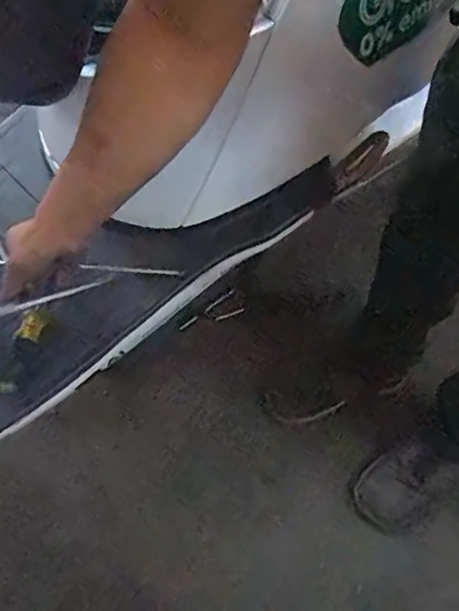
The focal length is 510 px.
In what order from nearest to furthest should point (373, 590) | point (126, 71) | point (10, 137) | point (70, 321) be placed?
point (126, 71)
point (70, 321)
point (10, 137)
point (373, 590)

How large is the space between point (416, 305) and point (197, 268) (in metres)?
0.29

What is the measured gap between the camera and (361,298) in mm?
942

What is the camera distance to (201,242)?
0.66 metres

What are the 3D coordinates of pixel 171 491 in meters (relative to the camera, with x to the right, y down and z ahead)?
(-0.102, 0.326, 0.886)

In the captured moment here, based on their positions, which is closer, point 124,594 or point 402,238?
point 402,238

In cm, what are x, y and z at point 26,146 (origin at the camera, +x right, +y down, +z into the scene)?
(-30.2, -23.7, 77.4)

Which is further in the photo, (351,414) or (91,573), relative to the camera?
(351,414)

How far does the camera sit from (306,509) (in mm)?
869

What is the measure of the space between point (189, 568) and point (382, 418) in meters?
0.42

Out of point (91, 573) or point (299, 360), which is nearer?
point (91, 573)

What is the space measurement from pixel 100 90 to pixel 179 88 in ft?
0.23

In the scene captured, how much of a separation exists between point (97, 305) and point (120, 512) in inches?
16.68

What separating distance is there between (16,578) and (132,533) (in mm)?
184

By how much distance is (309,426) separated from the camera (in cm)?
91.9

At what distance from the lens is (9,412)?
1.996 ft

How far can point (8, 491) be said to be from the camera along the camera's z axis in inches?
31.90

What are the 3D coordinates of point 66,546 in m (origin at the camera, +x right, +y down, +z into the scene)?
(-0.265, 0.393, 0.824)

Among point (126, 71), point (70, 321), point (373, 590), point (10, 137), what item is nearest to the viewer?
point (126, 71)

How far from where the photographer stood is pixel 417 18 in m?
0.56

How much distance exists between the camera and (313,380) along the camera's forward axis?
937 mm

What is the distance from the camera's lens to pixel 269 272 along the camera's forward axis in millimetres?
955

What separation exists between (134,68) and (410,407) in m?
0.73
